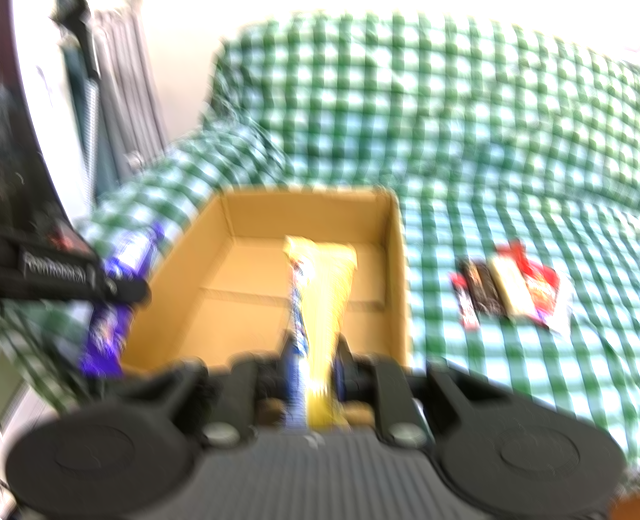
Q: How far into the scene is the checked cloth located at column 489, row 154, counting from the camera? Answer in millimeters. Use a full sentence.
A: The checked cloth located at column 489, row 154 lies at roughly 612 mm from the camera.
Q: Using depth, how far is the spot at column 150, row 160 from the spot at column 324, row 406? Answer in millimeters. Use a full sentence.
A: The Euclidean distance from the spot at column 150, row 160 to the spot at column 324, row 406 measures 1085 mm.
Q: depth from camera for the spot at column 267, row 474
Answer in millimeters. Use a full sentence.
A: Relative to the camera, the spot at column 267, row 474 sits at a depth of 45 mm.
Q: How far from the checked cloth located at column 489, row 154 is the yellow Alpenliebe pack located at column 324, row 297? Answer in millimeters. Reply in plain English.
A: Straight-line distance, the yellow Alpenliebe pack located at column 324, row 297 to the checked cloth located at column 489, row 154: 654 mm.
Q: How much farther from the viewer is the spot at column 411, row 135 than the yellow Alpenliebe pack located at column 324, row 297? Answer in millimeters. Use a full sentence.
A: Depth-wise, the spot at column 411, row 135 exceeds the yellow Alpenliebe pack located at column 324, row 297 by 501 mm.
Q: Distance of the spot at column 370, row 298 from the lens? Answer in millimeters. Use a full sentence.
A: Judging by eye, the spot at column 370, row 298 is 421 mm from the camera.
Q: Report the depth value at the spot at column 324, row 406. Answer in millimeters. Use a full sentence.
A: The spot at column 324, row 406 lies at roughly 109 mm from the camera.
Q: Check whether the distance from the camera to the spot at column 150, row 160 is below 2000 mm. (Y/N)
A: Y
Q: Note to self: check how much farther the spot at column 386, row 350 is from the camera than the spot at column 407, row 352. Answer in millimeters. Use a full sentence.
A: Measured from the camera, the spot at column 386, row 350 sits behind the spot at column 407, row 352 by 121 mm.
